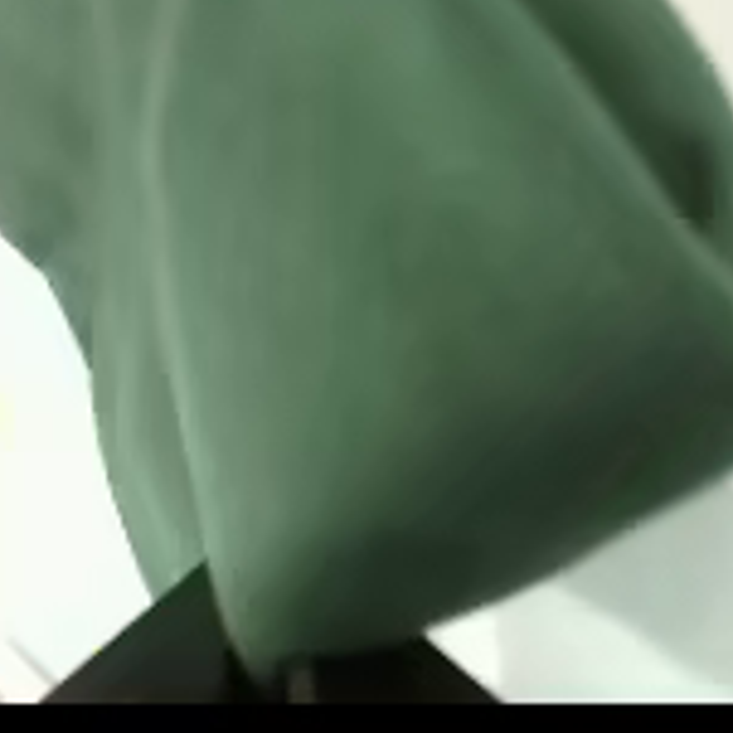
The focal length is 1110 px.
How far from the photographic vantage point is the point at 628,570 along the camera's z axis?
0.207m

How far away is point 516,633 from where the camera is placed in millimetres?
238

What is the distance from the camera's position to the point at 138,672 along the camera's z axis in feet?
0.445

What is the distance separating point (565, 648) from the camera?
0.747 ft

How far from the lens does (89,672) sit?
0.138m

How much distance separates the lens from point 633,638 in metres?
0.212

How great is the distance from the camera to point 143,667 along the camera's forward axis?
137mm

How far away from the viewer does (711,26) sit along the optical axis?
160mm

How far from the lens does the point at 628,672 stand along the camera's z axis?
21.6 cm

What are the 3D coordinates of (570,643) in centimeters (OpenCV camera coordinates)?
(4.0, 5.5, 22.6)
